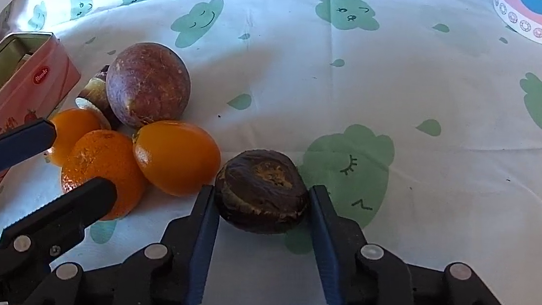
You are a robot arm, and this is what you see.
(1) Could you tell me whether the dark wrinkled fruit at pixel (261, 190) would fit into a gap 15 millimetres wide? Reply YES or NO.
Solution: NO
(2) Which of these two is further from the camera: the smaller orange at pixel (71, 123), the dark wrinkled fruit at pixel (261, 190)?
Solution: the smaller orange
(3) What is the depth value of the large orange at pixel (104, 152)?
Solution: 12 centimetres
